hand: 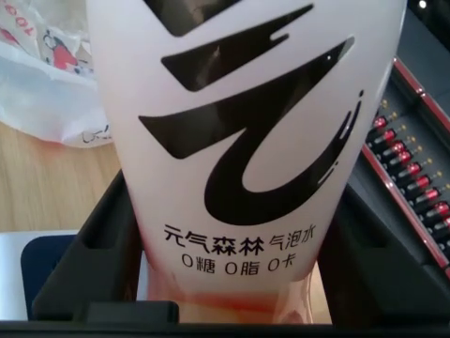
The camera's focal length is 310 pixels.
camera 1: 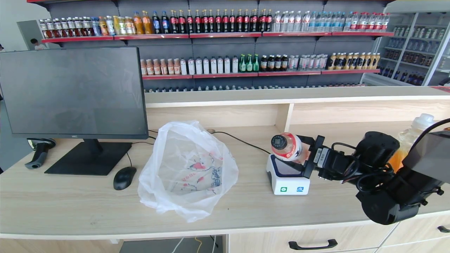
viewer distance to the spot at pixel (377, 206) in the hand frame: 179.6cm
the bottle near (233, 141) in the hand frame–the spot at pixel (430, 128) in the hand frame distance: 199.8cm
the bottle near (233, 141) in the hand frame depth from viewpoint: 6.0cm
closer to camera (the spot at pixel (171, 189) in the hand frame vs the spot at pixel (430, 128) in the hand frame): the spot at pixel (171, 189) in the hand frame
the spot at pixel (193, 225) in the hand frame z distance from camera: 7.3cm
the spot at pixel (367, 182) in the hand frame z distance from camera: 182.5cm
